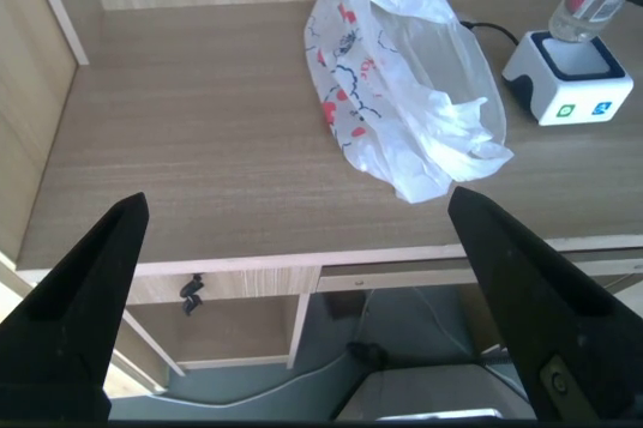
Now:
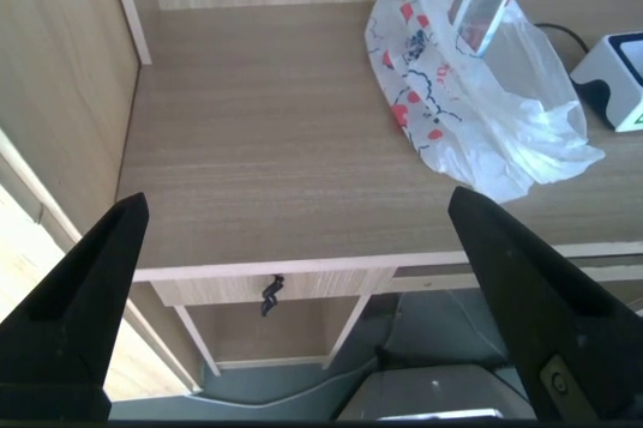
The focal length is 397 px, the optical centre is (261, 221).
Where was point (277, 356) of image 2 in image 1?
[239, 356]
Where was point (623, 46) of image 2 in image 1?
[544, 42]
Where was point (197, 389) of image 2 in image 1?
[160, 389]
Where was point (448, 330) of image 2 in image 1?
[414, 328]
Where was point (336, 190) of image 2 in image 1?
[257, 188]
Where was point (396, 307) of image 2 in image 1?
[363, 306]
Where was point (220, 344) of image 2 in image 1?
[182, 345]
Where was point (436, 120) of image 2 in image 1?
[361, 118]
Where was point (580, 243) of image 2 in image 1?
hidden
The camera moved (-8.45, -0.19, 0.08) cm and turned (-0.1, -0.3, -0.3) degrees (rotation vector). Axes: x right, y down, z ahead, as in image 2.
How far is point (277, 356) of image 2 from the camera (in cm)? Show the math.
Match in image 1: (239, 356)
Lens distortion: small
Without the rotation = (239, 356) rotated by (0.1, 0.3, 0.3) degrees = (240, 355)
Disparity in x = 240 - 277 = -37 px
Pixels from centre = 240 - 261 = -21 px
Depth = (focal length × move right - pixels from centre × move ahead) / disparity = (397 × (-8.45) - (-21) × 0.08) / (-37) = (-3354.65 - (-1.68)) / (-37) = -3352.97 / (-37) = 90.6 cm
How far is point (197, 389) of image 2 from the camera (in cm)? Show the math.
Match in image 1: (160, 389)
Lens distortion: small
Without the rotation = (160, 389) rotated by (0.1, 0.3, 0.3) degrees = (161, 387)
Disparity in x = 161 - 197 = -36 px
Pixels from centre = 161 - 261 = -100 px
Depth = (focal length × move right - pixels from centre × move ahead) / disparity = (397 × (-8.45) - (-100) × 0.08) / (-36) = (-3354.65 - (-8)) / (-36) = -3346.65 / (-36) = 93.0 cm
